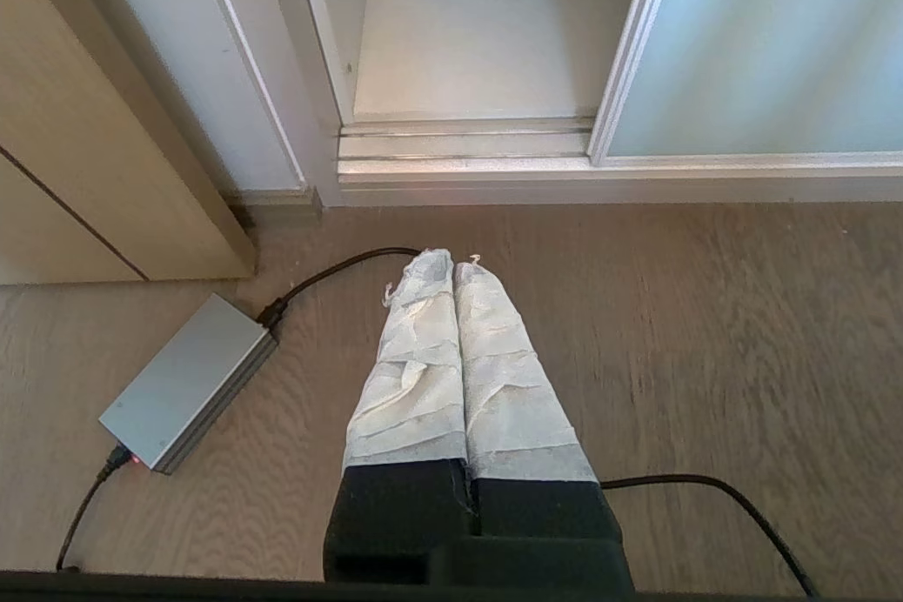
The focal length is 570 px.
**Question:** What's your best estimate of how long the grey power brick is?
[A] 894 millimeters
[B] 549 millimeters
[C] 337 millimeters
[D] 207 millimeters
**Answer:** D

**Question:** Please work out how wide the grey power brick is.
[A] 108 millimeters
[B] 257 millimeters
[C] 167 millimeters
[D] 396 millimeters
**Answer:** A

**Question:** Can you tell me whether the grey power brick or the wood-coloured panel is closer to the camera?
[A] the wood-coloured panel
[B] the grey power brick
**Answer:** A

